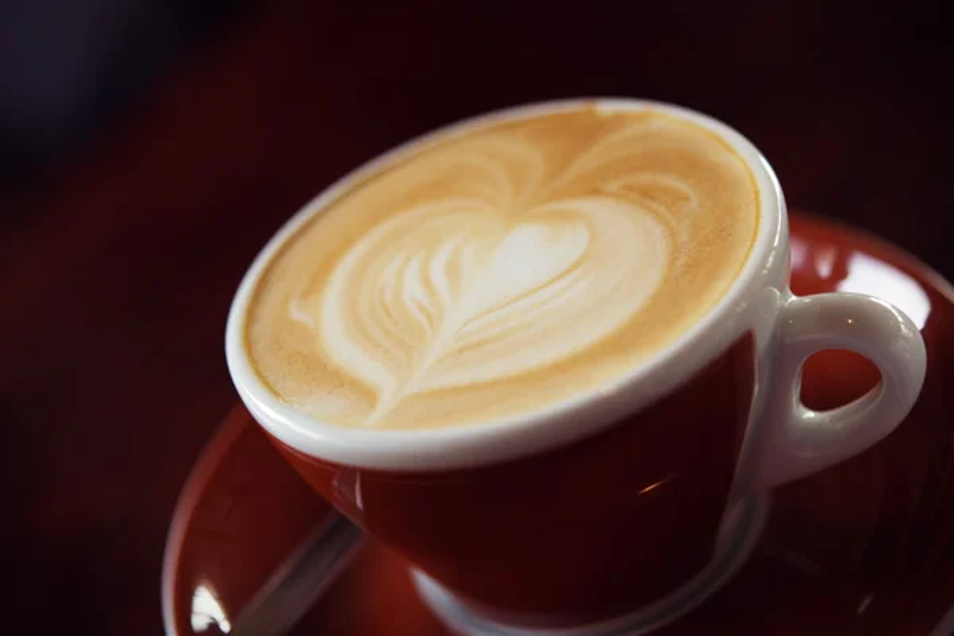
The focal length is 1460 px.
Operator: Quick check: width of the cup handle at (846, 422)? Round it.
Robot: 1 inch
Operator: Which measures more along its longest side: the cup handle at (846, 422) or the cup rim at (536, 422)?
Robot: the cup rim
Operator: The coffee cup at (555, 356): how wide? Round it.
Robot: 3 inches
Operator: Tell me the distance from the camera to the cup rim at (536, 422). Round it.
Robot: 9 inches
